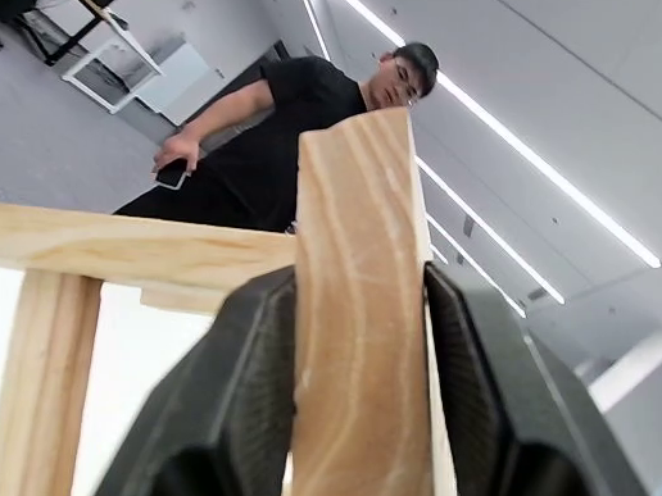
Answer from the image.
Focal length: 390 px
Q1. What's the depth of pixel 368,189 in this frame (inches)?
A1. 3.9 in.

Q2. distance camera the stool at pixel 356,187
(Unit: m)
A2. 0.101 m.

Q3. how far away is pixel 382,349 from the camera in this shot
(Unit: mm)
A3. 83 mm.

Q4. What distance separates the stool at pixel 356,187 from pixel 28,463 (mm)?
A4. 153 mm.

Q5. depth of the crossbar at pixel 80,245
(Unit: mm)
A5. 143 mm.

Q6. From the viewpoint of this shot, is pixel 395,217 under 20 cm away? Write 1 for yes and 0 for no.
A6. 1

